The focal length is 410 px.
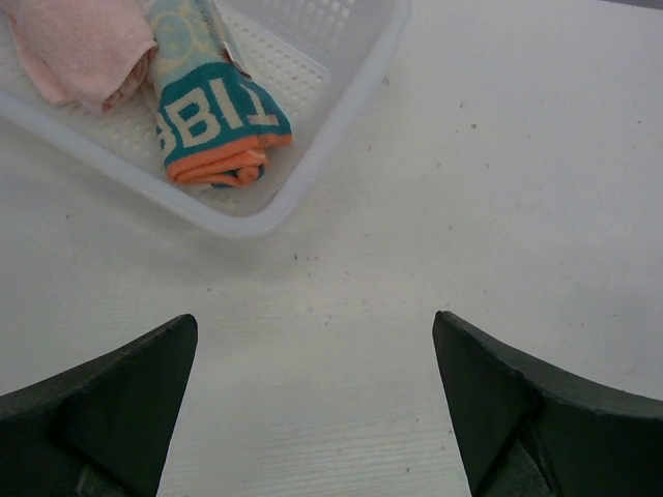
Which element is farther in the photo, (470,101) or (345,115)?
(470,101)

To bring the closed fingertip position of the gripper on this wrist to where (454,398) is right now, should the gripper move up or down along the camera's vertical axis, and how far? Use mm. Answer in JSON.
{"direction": "down", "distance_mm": 21}

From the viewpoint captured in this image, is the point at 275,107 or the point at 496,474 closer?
the point at 496,474

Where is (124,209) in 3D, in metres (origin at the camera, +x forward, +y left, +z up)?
(0.325, 0.173, 0.034)

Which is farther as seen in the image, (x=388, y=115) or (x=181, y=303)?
(x=388, y=115)

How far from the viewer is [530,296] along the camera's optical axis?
0.405 meters

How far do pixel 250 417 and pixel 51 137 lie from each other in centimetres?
23.3

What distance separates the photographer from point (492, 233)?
0.411 metres

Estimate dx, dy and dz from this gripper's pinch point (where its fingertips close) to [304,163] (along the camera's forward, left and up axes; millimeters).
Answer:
(115, 14, 82)

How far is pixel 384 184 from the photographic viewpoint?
39.2 cm

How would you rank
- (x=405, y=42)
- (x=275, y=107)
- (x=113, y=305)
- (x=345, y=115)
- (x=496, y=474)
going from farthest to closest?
(x=405, y=42) > (x=275, y=107) > (x=113, y=305) > (x=345, y=115) > (x=496, y=474)

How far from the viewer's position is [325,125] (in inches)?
10.95

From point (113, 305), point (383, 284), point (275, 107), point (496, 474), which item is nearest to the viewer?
point (496, 474)

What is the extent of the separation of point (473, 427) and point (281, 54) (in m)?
0.383

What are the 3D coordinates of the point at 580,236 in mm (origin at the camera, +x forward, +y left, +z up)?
(440, -267, 17)

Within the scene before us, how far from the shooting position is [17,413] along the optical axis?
66mm

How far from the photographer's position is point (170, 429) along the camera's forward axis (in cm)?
12.4

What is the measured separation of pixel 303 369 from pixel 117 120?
0.260m

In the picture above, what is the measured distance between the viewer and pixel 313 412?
0.325 meters

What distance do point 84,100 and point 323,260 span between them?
8.96 inches

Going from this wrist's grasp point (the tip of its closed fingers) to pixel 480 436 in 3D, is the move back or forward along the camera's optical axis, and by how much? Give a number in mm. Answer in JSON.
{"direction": "back", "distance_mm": 44}

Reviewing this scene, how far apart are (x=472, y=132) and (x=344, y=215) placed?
0.596ft

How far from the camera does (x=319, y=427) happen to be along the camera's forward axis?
0.323 m

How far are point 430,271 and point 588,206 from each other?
22.1cm

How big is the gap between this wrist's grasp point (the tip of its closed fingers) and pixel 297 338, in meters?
0.195

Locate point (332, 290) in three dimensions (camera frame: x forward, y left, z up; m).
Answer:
(0.353, 0.005, -0.034)

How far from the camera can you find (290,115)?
0.379m
